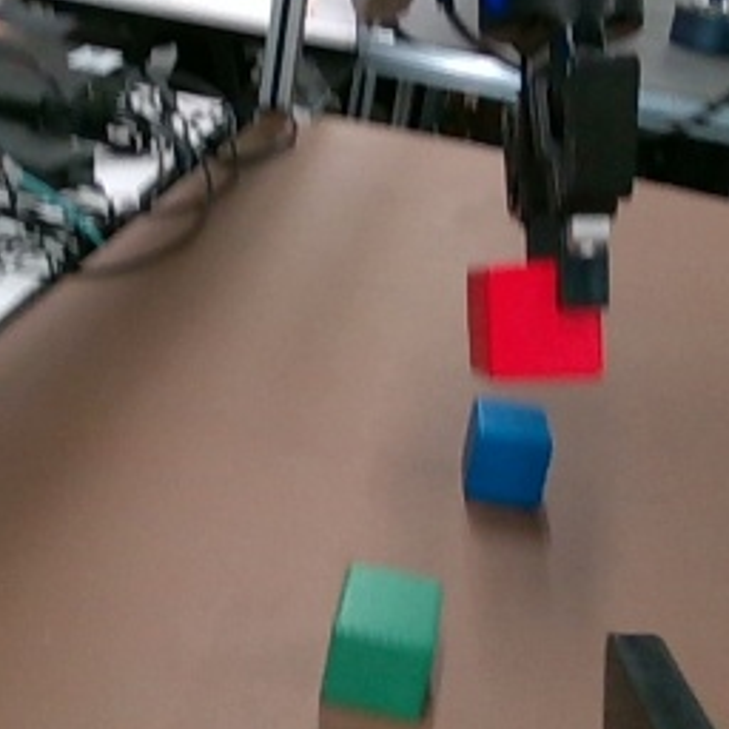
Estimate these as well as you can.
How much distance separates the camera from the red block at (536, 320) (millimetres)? I'd estimate 493 mm.
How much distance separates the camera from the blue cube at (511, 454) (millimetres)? I'd estimate 701 mm.
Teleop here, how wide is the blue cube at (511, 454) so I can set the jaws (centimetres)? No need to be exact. That'd be about 6 cm.
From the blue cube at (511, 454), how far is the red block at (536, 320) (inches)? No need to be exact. 9 in or so.
